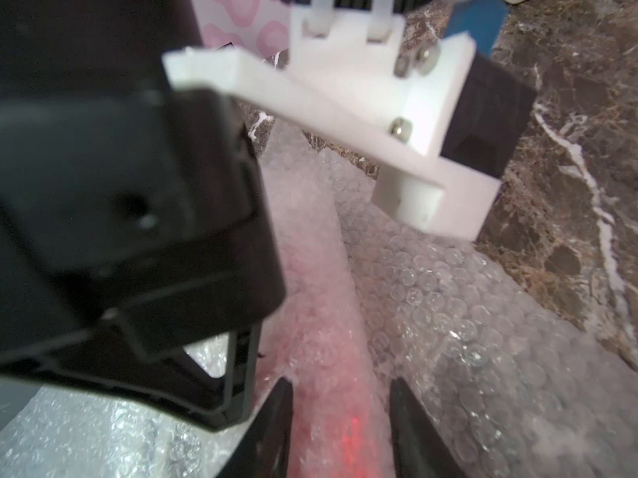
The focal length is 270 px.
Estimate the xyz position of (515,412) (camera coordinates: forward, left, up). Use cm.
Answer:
(11.6, -9.1, -7.4)

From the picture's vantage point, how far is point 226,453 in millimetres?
155

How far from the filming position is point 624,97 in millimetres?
163

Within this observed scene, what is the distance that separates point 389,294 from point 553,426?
91 millimetres

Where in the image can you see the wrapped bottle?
(324, 323)

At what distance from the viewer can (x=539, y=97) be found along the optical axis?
0.187 meters

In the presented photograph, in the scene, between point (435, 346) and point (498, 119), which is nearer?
point (498, 119)

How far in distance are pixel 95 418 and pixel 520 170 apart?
327mm

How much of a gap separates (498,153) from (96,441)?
0.890ft

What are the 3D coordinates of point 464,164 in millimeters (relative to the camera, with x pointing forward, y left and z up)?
(71, -40, 19)

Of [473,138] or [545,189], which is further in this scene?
[545,189]

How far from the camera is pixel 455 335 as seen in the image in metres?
0.138

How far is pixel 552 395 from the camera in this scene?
0.371ft

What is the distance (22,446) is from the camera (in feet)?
0.676

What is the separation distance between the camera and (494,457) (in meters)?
0.112

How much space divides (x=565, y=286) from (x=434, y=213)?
114 millimetres

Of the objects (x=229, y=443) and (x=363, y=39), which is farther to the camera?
(x=229, y=443)

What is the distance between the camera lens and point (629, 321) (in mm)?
114
